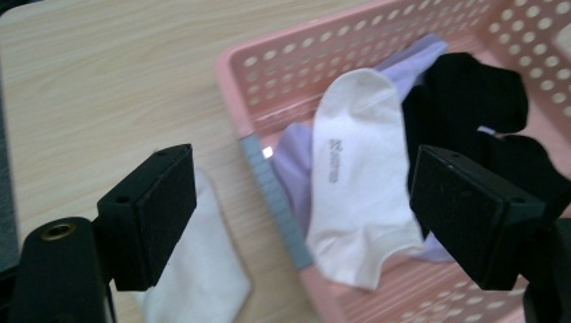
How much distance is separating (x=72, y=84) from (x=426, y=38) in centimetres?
33.4

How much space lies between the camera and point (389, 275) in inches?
8.79

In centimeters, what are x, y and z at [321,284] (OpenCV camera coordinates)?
(1.8, 6.1, 14.4)

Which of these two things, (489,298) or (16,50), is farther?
(16,50)

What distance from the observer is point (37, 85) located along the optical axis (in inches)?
10.70

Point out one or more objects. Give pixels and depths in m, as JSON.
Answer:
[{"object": "lilac sock", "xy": [296, 162], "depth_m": 0.244}, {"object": "white sock", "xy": [194, 283], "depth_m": 0.218}]

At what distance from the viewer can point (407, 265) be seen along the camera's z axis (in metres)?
0.23

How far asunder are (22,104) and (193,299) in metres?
0.24

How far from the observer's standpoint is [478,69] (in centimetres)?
28.1

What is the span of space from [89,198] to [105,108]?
85mm

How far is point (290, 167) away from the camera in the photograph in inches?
9.64

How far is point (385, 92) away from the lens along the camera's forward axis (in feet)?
0.81

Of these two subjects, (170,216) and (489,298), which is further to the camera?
(489,298)

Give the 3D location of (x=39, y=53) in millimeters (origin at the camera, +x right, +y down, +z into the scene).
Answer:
(-241, -107, 285)

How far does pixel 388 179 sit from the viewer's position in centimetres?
23.5

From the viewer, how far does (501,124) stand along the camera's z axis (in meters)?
0.26

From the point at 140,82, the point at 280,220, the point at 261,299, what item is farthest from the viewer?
the point at 140,82

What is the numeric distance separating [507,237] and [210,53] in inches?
11.34
